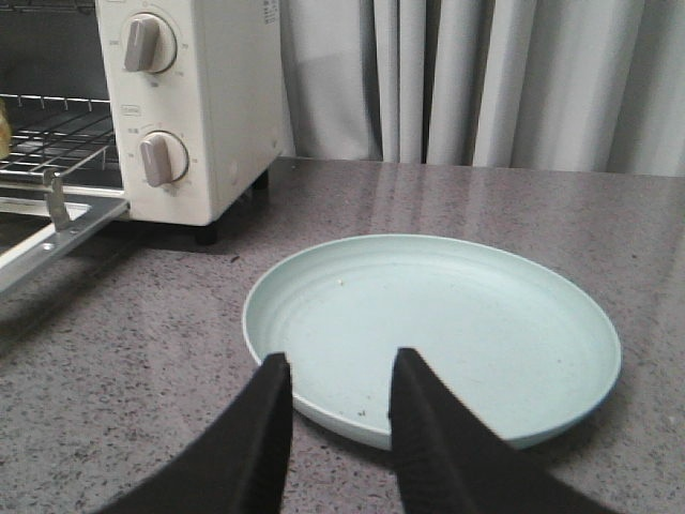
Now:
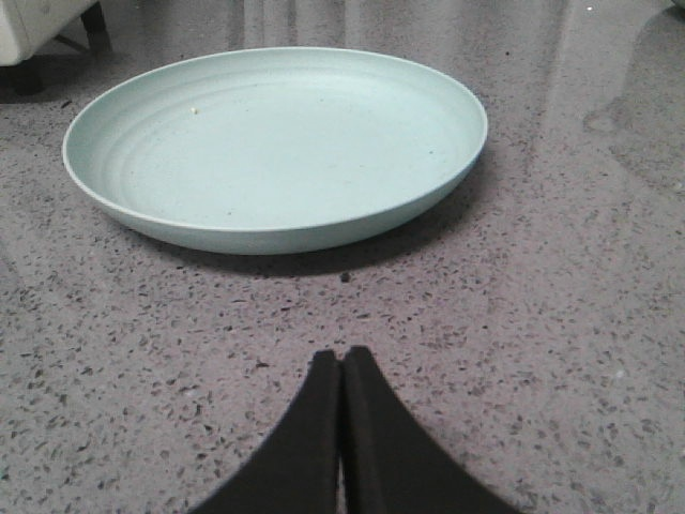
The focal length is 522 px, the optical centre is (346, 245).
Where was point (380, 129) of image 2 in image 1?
[508, 326]
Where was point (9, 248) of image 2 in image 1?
[184, 400]
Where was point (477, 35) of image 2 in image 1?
[602, 231]
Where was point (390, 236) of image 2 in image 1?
[518, 450]
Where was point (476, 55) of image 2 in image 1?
[602, 253]
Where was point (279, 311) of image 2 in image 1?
out of view
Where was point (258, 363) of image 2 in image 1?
out of view
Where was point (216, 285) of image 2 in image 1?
[355, 473]
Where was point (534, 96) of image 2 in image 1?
[663, 310]
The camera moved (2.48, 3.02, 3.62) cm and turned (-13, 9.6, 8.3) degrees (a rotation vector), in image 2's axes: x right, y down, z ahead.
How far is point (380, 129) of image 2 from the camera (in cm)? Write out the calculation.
In image 1: (508, 326)
Lens distortion: small
Without the rotation = (508, 326) rotated by (13, -9.6, -8.3) degrees = (417, 189)
Parallax in y = 189 - 129 = 60 px
Pixels from centre = 189 - 245 = -56 px
Depth = (focal length * move down - pixels from centre * move ahead) / parallax = (522 * 3.02 - (-56) * 3.62) / 60 = (1576.44 - (-202.72)) / 60 = 1779.16 / 60 = 29.7 cm
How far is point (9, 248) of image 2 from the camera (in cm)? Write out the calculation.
In image 1: (184, 400)
Lens distortion: small
Without the rotation = (184, 400) rotated by (13, -9.6, -8.3) degrees = (109, 311)
Parallax in x = 109 - 9 = 100 px
Pixels from centre = 109 - 346 = -237 px
Depth = (focal length * move right - pixels from centre * move ahead) / parallax = (522 * 2.48 - (-237) * 3.62) / 100 = (1294.56 - (-857.94)) / 100 = 2152.5 / 100 = 21.5 cm
